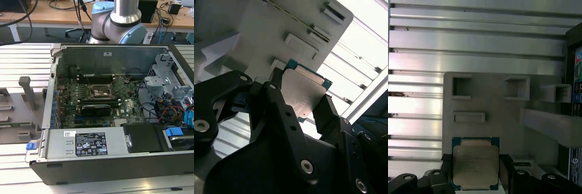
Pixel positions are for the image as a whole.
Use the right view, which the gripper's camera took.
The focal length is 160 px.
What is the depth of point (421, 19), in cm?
28.7
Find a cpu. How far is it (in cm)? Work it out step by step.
Location: (475, 163)
Endpoints: (452, 164), (498, 164)
Size in pixels = 498 − 452 = 46 px
Physical size ≈ 4.1 cm
Depth = focal length × physical size ÷ size in pixels = 160 × 4.1 ÷ 46 = 14.3 cm
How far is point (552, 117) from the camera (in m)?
0.184
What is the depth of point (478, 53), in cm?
29.2
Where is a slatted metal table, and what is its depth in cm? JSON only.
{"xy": [418, 56], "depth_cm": 28.8}
